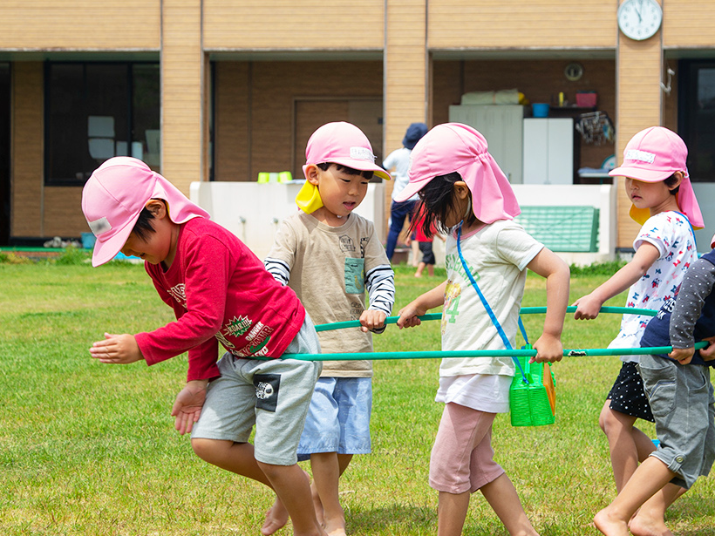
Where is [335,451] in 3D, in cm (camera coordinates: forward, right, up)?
(374, -7, -61)

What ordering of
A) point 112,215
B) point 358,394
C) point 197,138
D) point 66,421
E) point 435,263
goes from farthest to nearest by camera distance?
point 197,138
point 435,263
point 66,421
point 358,394
point 112,215

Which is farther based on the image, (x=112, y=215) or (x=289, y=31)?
(x=289, y=31)

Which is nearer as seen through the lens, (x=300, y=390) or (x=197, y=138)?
(x=300, y=390)

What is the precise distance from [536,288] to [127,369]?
5.60 meters

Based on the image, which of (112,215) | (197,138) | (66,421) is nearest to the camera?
(112,215)

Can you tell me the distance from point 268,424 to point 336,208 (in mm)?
885

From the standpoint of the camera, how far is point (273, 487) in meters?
3.46

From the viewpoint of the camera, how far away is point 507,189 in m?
3.51

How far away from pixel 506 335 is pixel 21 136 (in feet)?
60.1

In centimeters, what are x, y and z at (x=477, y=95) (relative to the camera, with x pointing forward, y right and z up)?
(1833, 198, 286)

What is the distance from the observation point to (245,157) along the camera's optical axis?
20.0 meters

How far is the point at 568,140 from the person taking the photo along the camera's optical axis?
17859 mm

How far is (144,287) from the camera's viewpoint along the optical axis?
12263mm

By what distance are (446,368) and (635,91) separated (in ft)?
43.8

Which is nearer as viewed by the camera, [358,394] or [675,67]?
[358,394]

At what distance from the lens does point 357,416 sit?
3.85 m

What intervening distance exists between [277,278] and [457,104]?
15.6m

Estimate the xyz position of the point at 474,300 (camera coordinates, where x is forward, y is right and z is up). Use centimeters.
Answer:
(336, 36, -10)

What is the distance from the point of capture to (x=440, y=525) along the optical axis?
3353 mm

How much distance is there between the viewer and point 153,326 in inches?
346

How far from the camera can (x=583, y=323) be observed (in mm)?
8994

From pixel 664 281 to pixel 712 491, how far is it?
0.95 metres
